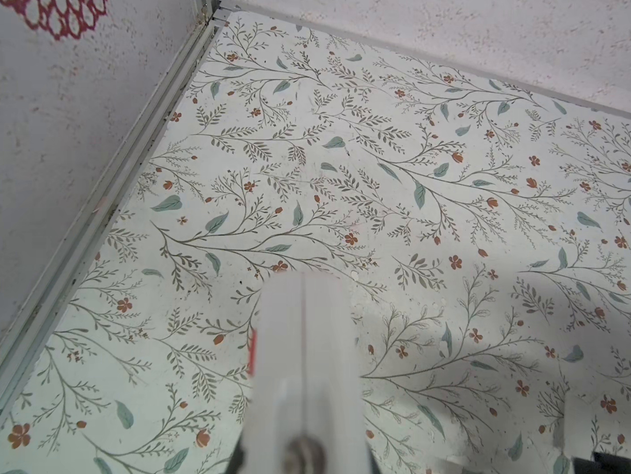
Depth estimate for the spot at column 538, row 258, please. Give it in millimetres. around 378 mm
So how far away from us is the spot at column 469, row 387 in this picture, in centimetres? around 30.6 cm
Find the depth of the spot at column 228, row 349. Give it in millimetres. around 291 mm
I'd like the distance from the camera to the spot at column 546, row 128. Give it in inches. around 18.7 in
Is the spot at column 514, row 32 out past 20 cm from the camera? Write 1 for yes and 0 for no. 1
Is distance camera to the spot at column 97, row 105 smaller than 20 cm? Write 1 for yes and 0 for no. 0
